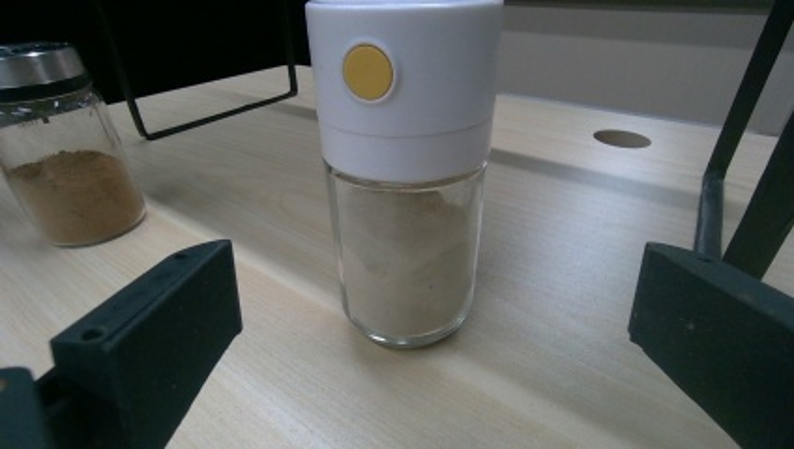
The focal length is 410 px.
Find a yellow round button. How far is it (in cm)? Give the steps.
Position in the image: (367, 73)
Edge pixels: (343, 72), (392, 72)
Size in pixels = 392 - 343 = 49 px
True size ≈ 1.5 cm
Depth = focal length · true size / size in pixels = 410 · 1.5 / 49 = 12.6 cm
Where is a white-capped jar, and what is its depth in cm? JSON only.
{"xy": [403, 169], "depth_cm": 13.6}
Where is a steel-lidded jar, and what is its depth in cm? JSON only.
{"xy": [64, 148], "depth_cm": 23.4}
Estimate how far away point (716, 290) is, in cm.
7.5
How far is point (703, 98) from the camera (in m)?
1.262
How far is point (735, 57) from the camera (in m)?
1.178
